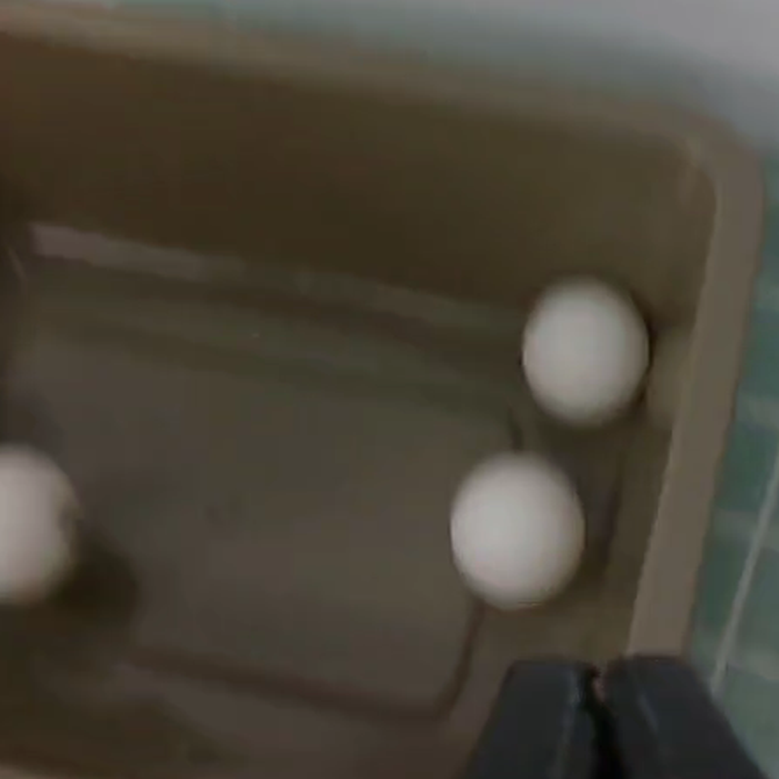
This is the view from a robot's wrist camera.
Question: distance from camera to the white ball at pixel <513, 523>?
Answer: Around 46.4 centimeters

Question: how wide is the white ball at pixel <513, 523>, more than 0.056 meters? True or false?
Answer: False

